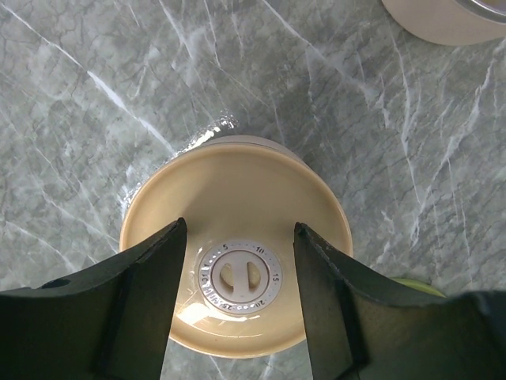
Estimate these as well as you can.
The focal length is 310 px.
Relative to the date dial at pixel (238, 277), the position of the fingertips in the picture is higher.
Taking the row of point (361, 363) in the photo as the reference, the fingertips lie above it.
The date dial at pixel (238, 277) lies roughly 0.03 metres from the fingertips.
